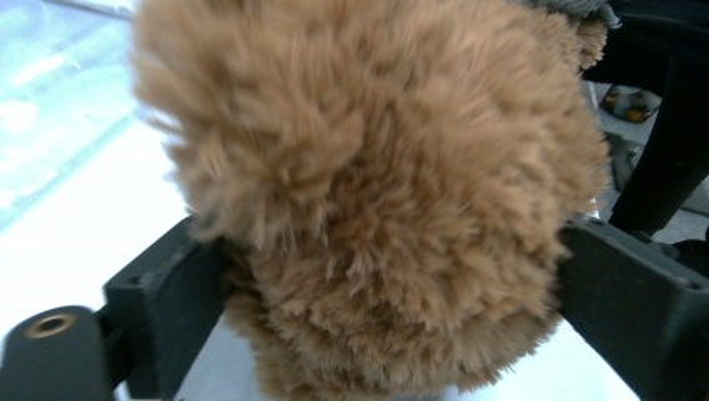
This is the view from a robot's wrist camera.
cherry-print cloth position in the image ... cherry-print cloth not found
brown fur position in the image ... [377, 186]
